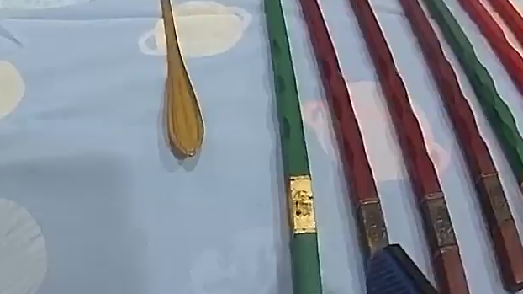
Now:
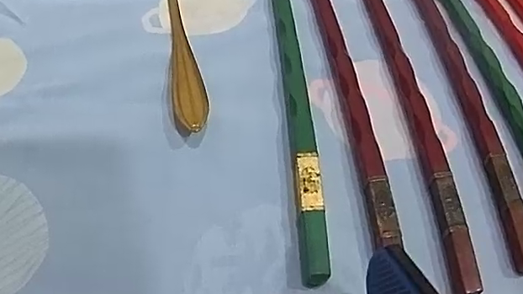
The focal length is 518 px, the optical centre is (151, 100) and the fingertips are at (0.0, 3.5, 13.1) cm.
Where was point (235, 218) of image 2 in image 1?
[228, 241]
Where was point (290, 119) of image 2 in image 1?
[284, 141]
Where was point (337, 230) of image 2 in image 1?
[329, 252]
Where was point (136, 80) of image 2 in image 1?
[132, 102]
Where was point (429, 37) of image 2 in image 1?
[422, 55]
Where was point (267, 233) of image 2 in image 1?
[260, 256]
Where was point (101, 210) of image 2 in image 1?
[98, 232]
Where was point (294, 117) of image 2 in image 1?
[288, 139]
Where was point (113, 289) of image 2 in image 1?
out of view
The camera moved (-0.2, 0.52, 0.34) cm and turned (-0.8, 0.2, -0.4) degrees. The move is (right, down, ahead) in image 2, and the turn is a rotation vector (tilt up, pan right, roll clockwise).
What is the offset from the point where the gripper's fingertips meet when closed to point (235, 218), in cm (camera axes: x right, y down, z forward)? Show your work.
Match in image 1: (228, 241)
Lens distortion: small
Corrected for the turn = (228, 241) rotated by (0.8, -0.2, 0.4) degrees = (225, 234)
Shift in y = 234 − 218 = 16 px
Pixels from centre = 234 − 100 = 134 px
Depth = (focal length × move down − pixels from centre × move ahead) / shift = (518 × 0.52 − 134 × 0.34) / 16 = (269.36 − 45.56) / 16 = 223.8 / 16 = 14.0 cm
Right of the camera = (x − centre x) × depth / focal length = (235 − 151) × 14.0 / 518 = 2.3 cm
Down from the camera = (y − centre y) × depth / focal length = (218 − 100) × 14.0 / 518 = 3.2 cm
From the fingertips = (right, down, depth) − fingertips = (2.3, 3.2, 14.0) − (0.0, 3.5, 13.1) = (2.3, -0.3, 0.9) cm
If I closed now, would that point be between the fingertips? maybe
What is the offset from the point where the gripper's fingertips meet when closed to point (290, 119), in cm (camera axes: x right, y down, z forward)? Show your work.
Match in image 1: (284, 141)
Lens distortion: small
Corrected for the turn = (284, 141) rotated by (0.8, -0.2, 0.4) degrees = (282, 135)
Shift in y = 135 − 119 = 16 px
Pixels from centre = 135 − 100 = 35 px
Depth = (focal length × move down − pixels from centre × move ahead) / shift = (518 × 0.52 − 35 × 0.34) / 16 = (269.36 − 11.9) / 16 = 257.46 / 16 = 16.1 cm
Right of the camera = (x − centre x) × depth / focal length = (290 − 151) × 16.1 / 518 = 4.3 cm
Down from the camera = (y − centre y) × depth / focal length = (119 − 100) × 16.1 / 518 = 0.6 cm
From the fingertips = (right, down, depth) − fingertips = (4.3, 0.6, 16.1) − (0.0, 3.5, 13.1) = (4.3, -2.9, 3.0) cm
If I closed now, would that point be between the fingertips? no
